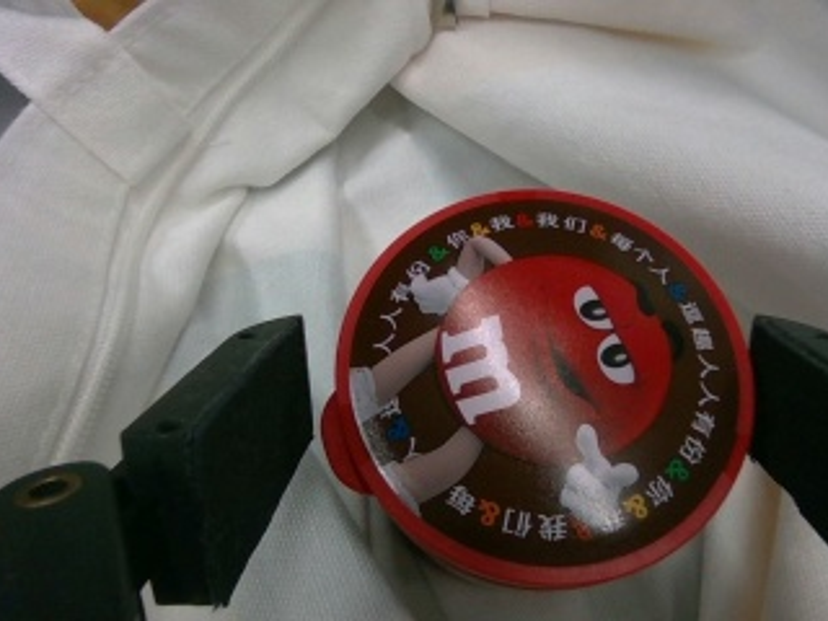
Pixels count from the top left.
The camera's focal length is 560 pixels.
> Does a 1.2 inches opening suffice to grasp the round red candy tin across its width? Reply YES or NO.
NO
